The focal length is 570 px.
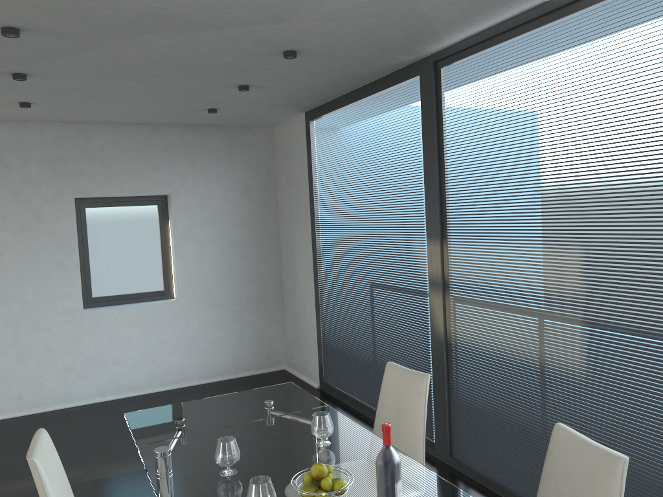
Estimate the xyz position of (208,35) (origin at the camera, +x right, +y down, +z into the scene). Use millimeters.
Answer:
(-662, -1142, 3083)

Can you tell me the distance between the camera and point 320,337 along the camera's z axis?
18.3 feet

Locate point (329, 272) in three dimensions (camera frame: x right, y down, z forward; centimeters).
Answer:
(-2, 22, 527)

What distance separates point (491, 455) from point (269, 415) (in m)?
1.46

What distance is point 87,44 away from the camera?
10.2 feet

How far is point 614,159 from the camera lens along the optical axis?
2554mm

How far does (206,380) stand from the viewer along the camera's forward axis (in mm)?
6066

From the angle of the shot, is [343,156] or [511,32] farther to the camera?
[343,156]

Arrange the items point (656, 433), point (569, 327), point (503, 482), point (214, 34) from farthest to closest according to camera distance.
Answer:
point (503, 482), point (214, 34), point (569, 327), point (656, 433)

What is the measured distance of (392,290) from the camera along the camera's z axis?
4319 mm

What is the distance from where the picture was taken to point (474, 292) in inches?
137

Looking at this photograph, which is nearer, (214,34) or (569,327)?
(569,327)

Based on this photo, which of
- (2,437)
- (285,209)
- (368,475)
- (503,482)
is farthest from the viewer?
(285,209)

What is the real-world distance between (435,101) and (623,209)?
5.01 ft

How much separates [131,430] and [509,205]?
228cm

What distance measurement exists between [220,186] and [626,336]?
4.44 meters

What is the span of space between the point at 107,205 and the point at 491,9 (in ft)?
14.1

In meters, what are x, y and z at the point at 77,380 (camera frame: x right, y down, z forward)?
(-2.45, 1.28, 5.53)

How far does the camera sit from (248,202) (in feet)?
20.4

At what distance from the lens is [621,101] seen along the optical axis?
99.6 inches

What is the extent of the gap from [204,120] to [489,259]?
3.45 metres

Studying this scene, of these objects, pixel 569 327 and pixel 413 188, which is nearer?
pixel 569 327

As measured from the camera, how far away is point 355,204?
477cm
